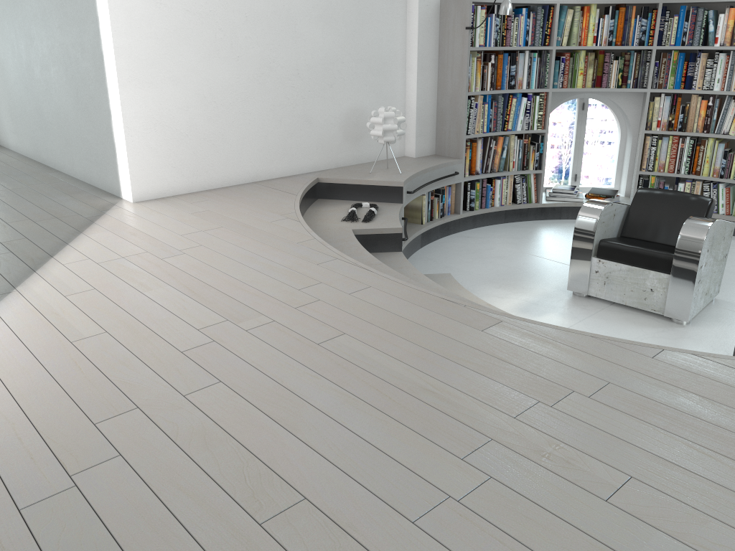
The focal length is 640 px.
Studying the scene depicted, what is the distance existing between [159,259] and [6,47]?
3.81 m

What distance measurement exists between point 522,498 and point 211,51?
3800 millimetres

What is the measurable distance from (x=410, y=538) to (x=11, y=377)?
1.45m

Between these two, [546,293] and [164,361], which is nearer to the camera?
[164,361]

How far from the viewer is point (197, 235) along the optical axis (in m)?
3.57

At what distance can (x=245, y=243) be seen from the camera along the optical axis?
3.43 meters

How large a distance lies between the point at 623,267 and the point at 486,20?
2.63 meters

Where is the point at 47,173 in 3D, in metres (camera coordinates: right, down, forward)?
(-2.64, -0.68, 5.24)

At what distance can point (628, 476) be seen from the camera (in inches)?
63.3

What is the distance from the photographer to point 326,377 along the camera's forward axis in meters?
2.08

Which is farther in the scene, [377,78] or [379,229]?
[377,78]

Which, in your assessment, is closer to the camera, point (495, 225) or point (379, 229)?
point (379, 229)

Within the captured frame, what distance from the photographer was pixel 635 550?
1374mm

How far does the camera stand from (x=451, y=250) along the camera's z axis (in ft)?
18.0

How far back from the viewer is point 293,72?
4.91m

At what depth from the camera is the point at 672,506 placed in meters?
1.50

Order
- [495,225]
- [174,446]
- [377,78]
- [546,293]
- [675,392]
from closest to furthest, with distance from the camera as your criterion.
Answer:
[174,446] → [675,392] → [546,293] → [377,78] → [495,225]

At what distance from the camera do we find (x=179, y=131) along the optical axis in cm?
439

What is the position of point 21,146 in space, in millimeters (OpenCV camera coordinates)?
(-3285, -1041, 6035)

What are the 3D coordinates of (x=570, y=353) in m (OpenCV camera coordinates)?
(0.71, 0.34, 2.23)

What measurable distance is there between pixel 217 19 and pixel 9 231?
6.39 ft

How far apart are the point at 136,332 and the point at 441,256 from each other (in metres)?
3.32

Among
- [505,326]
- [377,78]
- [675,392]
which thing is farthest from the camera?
[377,78]
